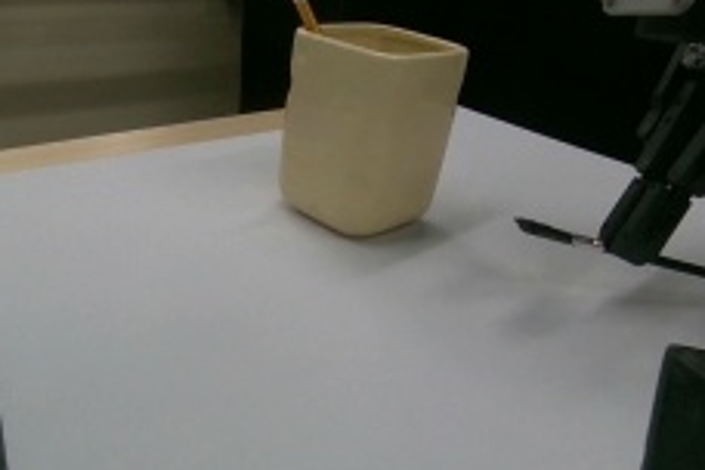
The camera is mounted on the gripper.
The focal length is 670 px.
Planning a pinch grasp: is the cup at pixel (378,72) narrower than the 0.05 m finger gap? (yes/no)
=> no
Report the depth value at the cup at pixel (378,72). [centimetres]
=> 36
